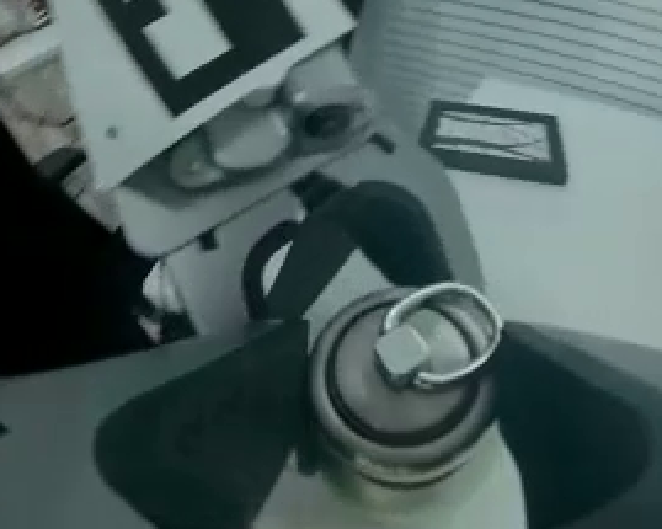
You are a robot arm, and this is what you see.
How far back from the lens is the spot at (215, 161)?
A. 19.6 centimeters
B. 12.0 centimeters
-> B. 12.0 centimeters
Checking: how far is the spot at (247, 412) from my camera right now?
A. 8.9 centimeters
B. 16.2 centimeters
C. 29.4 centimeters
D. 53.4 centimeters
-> A. 8.9 centimeters
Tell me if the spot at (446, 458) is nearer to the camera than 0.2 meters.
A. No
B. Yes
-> B. Yes
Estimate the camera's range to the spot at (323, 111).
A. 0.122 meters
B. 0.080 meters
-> A. 0.122 meters
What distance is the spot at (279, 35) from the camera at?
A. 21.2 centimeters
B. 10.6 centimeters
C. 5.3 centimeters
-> B. 10.6 centimeters
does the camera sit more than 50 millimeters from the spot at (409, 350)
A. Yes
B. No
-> A. Yes
